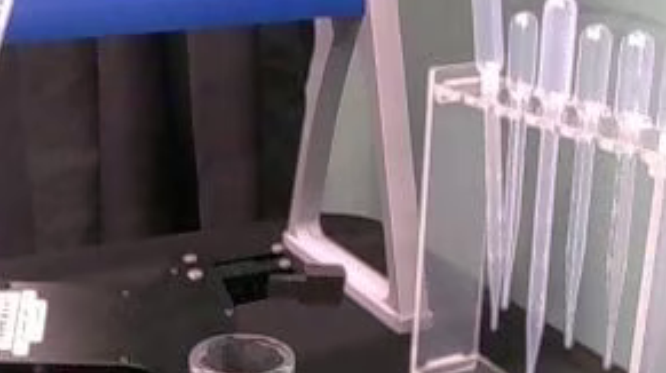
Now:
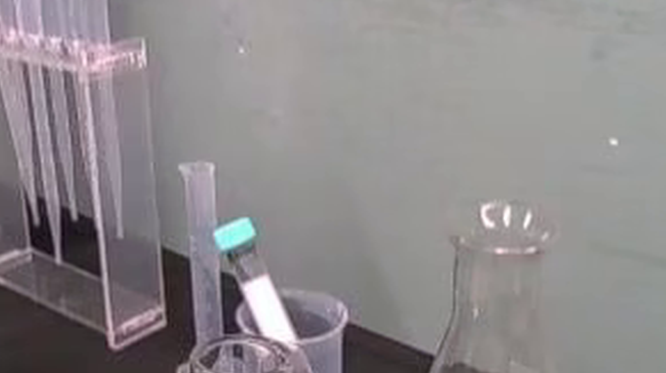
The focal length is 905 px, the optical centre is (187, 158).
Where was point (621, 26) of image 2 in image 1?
out of view
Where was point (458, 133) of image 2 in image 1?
out of view
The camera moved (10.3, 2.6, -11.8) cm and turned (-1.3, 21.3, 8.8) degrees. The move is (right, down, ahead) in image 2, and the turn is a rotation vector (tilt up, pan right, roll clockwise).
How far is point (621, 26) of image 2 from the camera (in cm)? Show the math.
Match in image 1: out of view, so can't triangulate
Depth by eye ~ 67.7 cm
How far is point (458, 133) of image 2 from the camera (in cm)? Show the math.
Match in image 1: out of view, so can't triangulate
Depth by eye ~ 80.9 cm
